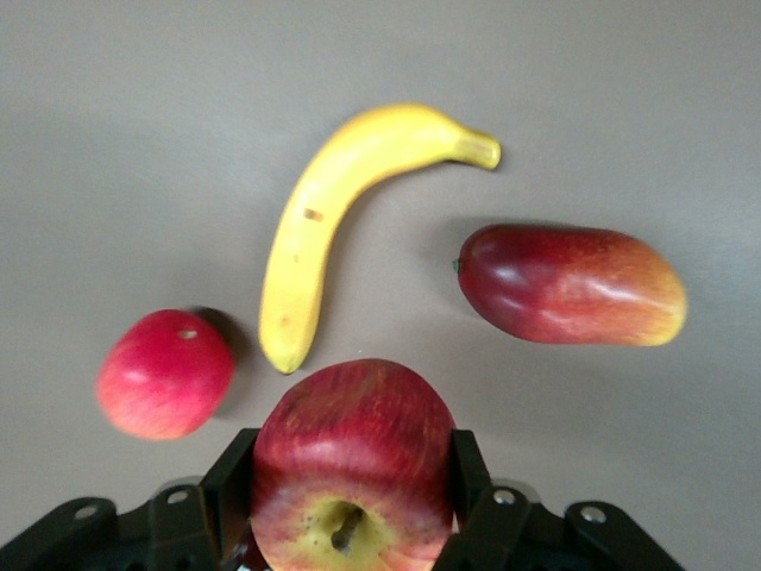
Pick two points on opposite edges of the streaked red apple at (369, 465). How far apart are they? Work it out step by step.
True size ≈ 5.7 cm
Edges: (253, 465), (448, 465)
Size in pixels = 448 − 253 = 195 px
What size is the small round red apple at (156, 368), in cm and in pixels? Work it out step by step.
True size ≈ 7.0 cm
Edges: (124, 336), (207, 419)
Size in pixels = √((207 − 124)² + (419 − 336)²) = 117 px
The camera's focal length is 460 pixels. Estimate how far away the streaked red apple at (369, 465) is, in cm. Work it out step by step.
Depth = focal length × true size / size in pixels = 460 × 5.7 / 195 = 13.4 cm
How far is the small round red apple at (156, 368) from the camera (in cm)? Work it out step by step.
Depth = focal length × true size / size in pixels = 460 × 7.0 / 117 = 27.5 cm
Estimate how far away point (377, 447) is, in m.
0.128
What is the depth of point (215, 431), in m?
0.336
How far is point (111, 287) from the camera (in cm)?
32.7
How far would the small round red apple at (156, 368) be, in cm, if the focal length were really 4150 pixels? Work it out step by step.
Depth = focal length × true size / size in pixels = 4150 × 7.0 / 117 = 248.3 cm
